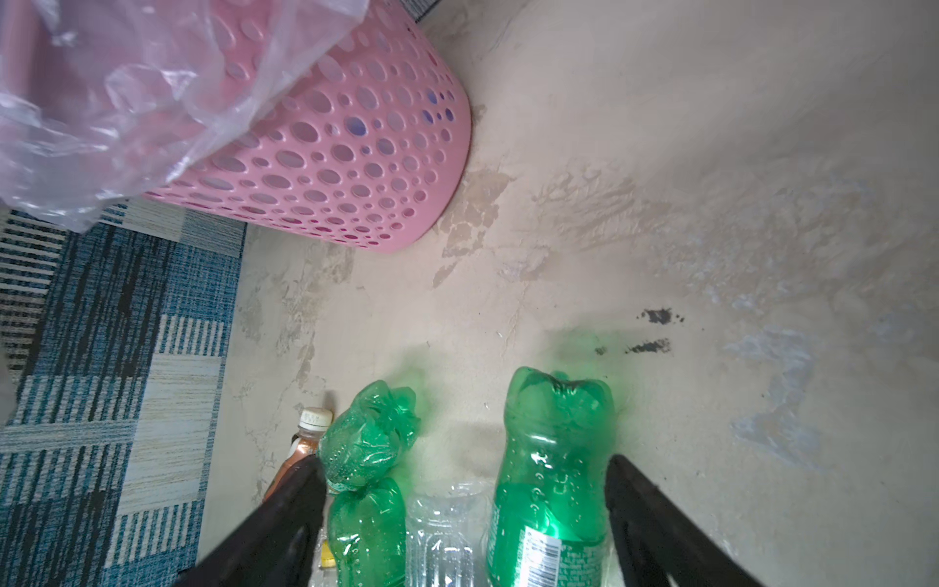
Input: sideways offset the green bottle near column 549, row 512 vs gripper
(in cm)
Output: 4.3 cm right
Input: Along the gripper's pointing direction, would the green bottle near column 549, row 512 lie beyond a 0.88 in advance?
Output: yep
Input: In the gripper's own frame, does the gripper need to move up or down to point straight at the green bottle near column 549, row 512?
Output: down
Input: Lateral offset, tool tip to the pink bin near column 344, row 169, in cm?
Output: 8.3 cm left
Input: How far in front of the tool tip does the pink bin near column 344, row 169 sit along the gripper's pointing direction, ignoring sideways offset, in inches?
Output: 7.3 in
